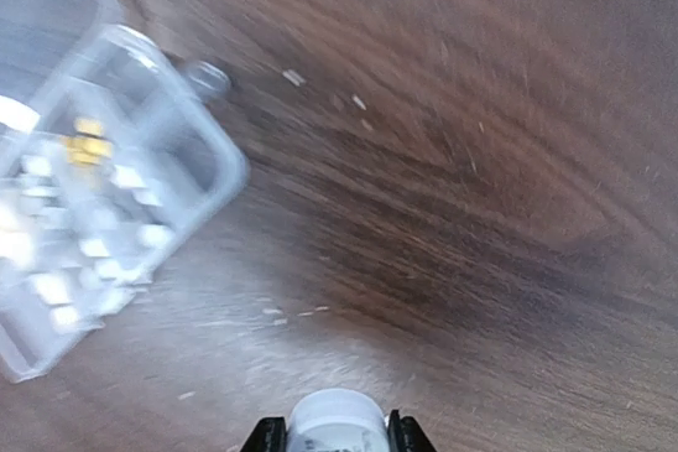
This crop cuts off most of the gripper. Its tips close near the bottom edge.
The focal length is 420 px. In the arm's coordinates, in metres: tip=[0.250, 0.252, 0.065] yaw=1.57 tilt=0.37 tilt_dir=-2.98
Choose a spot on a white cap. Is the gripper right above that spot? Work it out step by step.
White cap: at (339, 448)
Going straight down, the gripper lands at: (337, 436)
Gap right in the picture: about 0.001 m
Gap up in the picture: about 0.002 m
Picture right, in the arm's axes = (cos(yaw), sin(yaw)) = (cos(1.57), sin(1.57)) = (0.001, 1.000)
Picture up, in the arm's axes = (-sin(yaw), cos(yaw)) = (-1.000, 0.001)
Move = gap right * picture right + gap up * picture up = 0.001 * (0.001, 1.000) + 0.002 * (-1.000, 0.001) = (-0.002, 0.001) m
Goal = tip + move = (0.250, 0.252) + (-0.002, 0.001) = (0.248, 0.253) m
Length of the move = sqrt((-0.002)^2 + 0.001^2) = 0.002 m
Lined up (within 0.02 m)? 0.002 < 0.02, so yes
